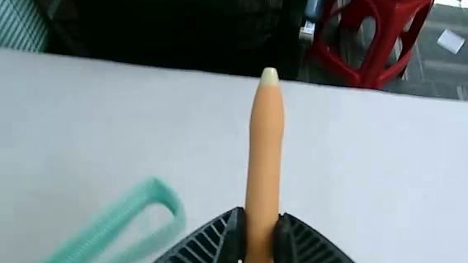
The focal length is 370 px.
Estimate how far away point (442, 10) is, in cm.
182.1
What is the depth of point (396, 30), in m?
1.200
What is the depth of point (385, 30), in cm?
120.6
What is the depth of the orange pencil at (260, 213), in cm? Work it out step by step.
Real size ≈ 1.2 cm
Opposite edges: (246, 213), (277, 214)
Size in the image = √((277 - 246)² + (214 - 213)²) = 31 px
Depth = focal length × real size / size in the image = 370 × 1.2 / 31 = 14.3 cm
